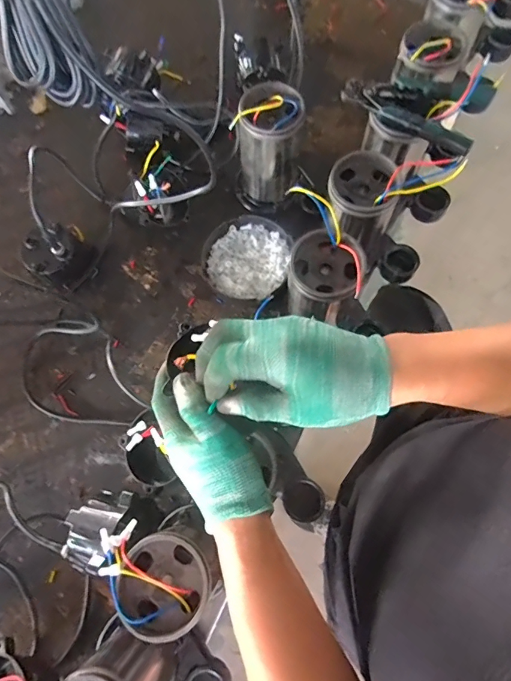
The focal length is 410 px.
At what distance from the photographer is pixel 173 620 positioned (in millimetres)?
391

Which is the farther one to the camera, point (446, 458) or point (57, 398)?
point (57, 398)

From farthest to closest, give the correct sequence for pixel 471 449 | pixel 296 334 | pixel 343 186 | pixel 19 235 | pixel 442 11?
pixel 19 235 → pixel 442 11 → pixel 343 186 → pixel 471 449 → pixel 296 334

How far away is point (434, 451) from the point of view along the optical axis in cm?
36.9

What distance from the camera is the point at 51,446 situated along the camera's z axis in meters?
0.616

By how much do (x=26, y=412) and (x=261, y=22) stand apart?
0.875 m

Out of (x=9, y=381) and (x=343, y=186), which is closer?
(x=343, y=186)

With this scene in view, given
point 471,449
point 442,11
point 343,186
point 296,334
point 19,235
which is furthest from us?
point 19,235

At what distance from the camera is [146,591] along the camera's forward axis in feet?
1.333

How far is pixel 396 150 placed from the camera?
21.87 inches

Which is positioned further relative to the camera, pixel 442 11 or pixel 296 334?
pixel 442 11

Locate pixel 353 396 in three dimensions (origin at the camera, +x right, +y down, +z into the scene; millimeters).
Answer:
(70, 40, 296)

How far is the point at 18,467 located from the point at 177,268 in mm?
387

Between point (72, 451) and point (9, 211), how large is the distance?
445 millimetres

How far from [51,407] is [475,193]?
58.68 inches

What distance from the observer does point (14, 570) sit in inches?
21.51

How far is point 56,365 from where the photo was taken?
64.8 centimetres

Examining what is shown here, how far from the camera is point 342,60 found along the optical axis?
2.667 ft

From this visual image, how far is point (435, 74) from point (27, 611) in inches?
36.56

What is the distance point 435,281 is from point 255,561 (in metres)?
1.371

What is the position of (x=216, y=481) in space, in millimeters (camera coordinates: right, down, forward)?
(-31, 110, 323)

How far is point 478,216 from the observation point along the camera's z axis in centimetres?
146.3

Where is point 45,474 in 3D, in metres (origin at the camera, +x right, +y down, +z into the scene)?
(-0.308, 0.197, 0.605)
